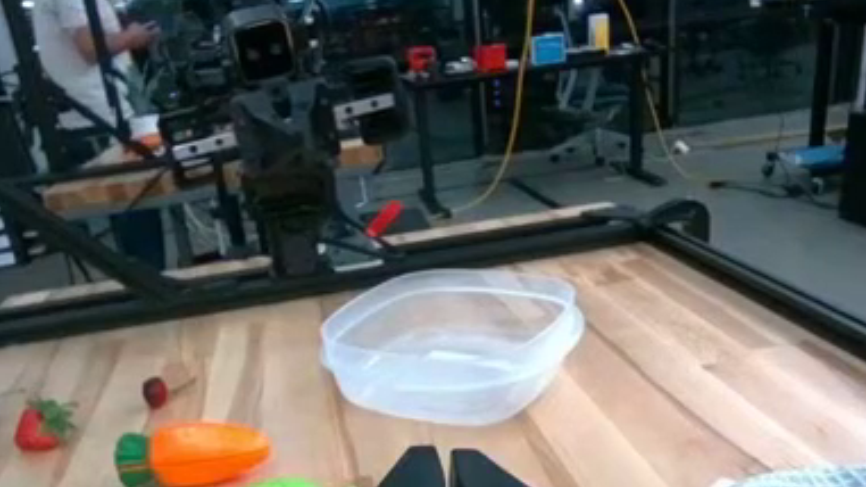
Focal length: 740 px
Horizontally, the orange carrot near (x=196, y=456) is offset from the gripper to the left.
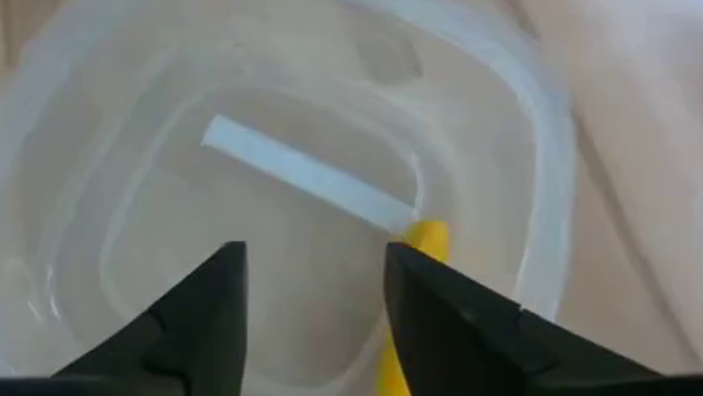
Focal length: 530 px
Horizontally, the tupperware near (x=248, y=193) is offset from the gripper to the left.
